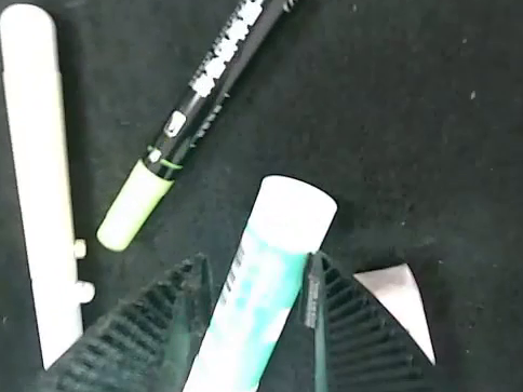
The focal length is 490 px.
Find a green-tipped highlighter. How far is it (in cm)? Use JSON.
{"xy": [197, 115], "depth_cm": 12.4}
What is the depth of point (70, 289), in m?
0.14
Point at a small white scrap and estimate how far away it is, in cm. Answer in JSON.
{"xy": [397, 296], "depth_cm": 13.8}
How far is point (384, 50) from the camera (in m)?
0.12
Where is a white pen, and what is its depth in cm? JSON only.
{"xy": [40, 178], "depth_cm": 12.9}
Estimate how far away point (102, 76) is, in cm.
12.5
